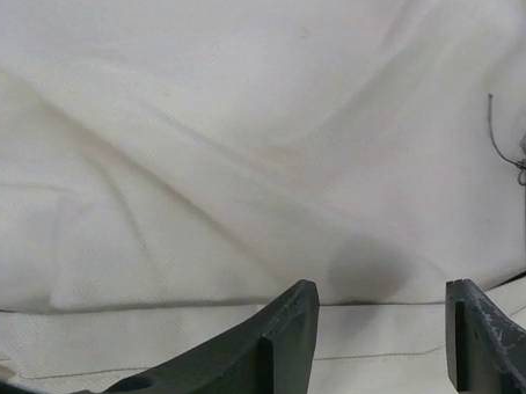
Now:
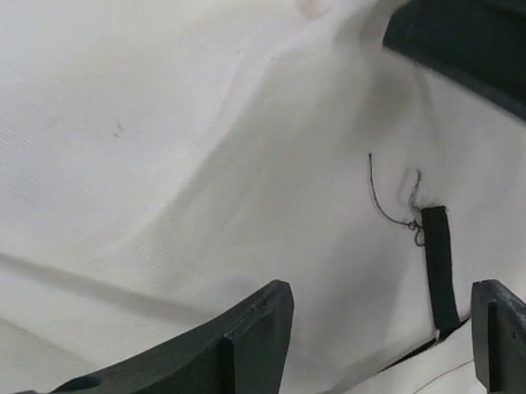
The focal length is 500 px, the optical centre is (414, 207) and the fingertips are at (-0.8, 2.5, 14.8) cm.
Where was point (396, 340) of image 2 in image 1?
[498, 266]
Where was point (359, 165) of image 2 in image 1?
[481, 103]
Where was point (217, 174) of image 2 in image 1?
[378, 91]
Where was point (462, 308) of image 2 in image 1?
out of view
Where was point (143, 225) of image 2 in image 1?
[313, 123]
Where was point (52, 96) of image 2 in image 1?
out of view
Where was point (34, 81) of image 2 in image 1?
out of view
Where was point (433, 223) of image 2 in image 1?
out of view
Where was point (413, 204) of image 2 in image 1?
[523, 145]
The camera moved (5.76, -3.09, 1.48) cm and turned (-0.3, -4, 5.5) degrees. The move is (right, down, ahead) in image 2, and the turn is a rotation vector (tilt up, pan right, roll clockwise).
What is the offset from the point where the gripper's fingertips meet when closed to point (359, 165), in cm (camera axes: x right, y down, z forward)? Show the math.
Same point in image 1: (481, 103)
Lens distortion: small
Corrected for the turn = (481, 103) rotated by (0.3, 4, -5.5) degrees = (506, 91)
Shift in x = 506 - 359 = 147 px
Pixels from centre = 506 - 414 = 92 px
Depth = (focal length * move right - pixels from centre * move ahead) / shift = (500 * 5.76 - 92 * 1.48) / 147 = (2880 - 136.16) / 147 = 2743.84 / 147 = 18.7 cm
Right of the camera = (x - centre x) * depth / focal length = (359 - 414) * 18.7 / 500 = -2.1 cm
Down from the camera = (y - centre y) * depth / focal length = (165 - 207) * 18.7 / 500 = -1.6 cm
From the fingertips = (right, down, depth) - fingertips = (-2.1, -1.6, 18.7) - (-0.8, 2.5, 14.8) = (-1.3, -4.1, 3.9) cm
Between the fingers? no
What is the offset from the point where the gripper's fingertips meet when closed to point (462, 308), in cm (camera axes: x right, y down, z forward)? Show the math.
Same point in image 1: out of view, so can't triangulate
Depth by eye ~ 21.9 cm
Right of the camera = (x - centre x) * depth / focal length = (462 - 414) * 21.9 / 500 = 2.1 cm
Down from the camera = (y - centre y) * depth / focal length = (308 - 207) * 21.9 / 500 = 4.4 cm
From the fingertips = (right, down, depth) - fingertips = (2.1, 4.4, 21.9) - (-0.8, 2.5, 14.8) = (2.9, 1.9, 7.1) cm
Between the fingers? no
